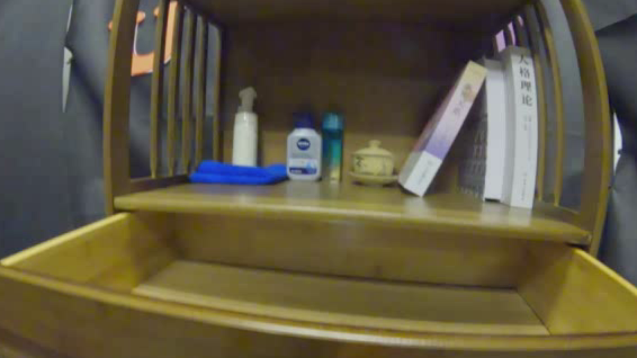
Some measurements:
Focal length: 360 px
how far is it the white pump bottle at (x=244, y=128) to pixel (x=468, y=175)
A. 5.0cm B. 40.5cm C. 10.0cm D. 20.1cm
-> B.
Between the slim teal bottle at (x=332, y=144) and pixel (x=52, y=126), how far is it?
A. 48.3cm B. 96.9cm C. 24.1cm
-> B.
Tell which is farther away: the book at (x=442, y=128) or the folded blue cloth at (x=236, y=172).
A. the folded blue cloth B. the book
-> A.
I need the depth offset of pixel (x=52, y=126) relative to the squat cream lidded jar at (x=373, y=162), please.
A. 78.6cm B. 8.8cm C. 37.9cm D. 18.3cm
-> C.
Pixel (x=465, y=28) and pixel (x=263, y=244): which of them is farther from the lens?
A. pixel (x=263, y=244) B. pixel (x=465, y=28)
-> B.
